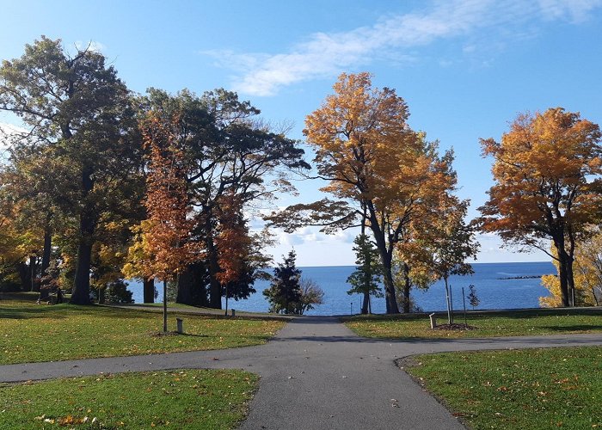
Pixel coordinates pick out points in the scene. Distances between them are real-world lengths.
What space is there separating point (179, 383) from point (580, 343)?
10914 millimetres

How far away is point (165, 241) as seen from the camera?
683 inches

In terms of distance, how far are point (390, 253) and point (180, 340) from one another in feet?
58.7

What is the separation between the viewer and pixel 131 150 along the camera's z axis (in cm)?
2875

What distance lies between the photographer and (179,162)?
20.2m

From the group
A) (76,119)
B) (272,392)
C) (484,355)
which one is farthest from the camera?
(76,119)

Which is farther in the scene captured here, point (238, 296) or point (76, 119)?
point (238, 296)

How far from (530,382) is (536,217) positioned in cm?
2237

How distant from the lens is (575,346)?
1302cm

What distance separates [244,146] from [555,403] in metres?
27.6

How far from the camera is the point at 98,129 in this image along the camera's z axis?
27578mm

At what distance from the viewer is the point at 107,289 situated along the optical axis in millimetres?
50594

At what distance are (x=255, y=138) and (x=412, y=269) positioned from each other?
44.2 feet

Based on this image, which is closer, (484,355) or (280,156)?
(484,355)

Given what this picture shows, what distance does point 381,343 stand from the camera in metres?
14.9

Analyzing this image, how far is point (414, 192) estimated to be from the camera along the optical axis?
2841 cm

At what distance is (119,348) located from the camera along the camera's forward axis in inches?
544

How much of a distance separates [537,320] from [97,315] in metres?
20.8

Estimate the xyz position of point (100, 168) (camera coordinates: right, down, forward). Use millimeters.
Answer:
(-11530, -2642, 28172)

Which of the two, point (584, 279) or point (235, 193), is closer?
point (235, 193)

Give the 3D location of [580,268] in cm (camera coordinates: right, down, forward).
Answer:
(2541, 488, 4453)

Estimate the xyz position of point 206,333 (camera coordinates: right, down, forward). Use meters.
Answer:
(-3.49, 4.38, 18.17)

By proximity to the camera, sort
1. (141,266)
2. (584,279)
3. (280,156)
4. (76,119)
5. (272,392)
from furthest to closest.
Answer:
(584,279) > (280,156) > (76,119) > (141,266) > (272,392)
